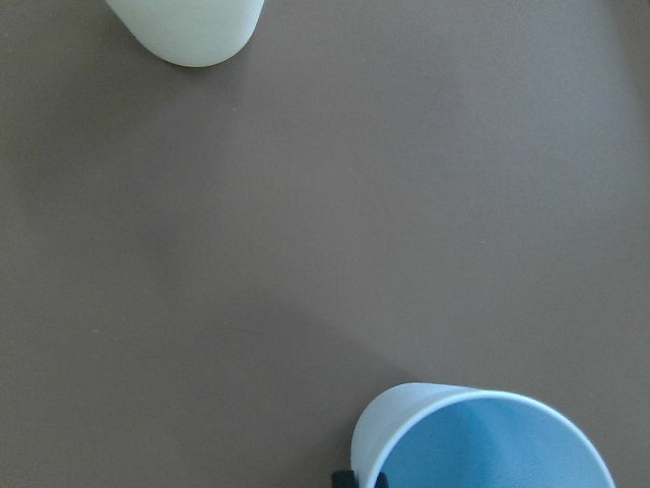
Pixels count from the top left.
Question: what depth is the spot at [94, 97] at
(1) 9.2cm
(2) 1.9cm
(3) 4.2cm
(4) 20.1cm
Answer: 4

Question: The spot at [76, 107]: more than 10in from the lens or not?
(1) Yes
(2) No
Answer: 2

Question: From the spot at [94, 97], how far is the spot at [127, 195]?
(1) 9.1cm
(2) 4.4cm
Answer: 2

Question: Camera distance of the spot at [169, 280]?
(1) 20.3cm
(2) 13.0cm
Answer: 1

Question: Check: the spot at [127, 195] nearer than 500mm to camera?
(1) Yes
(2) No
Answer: 1

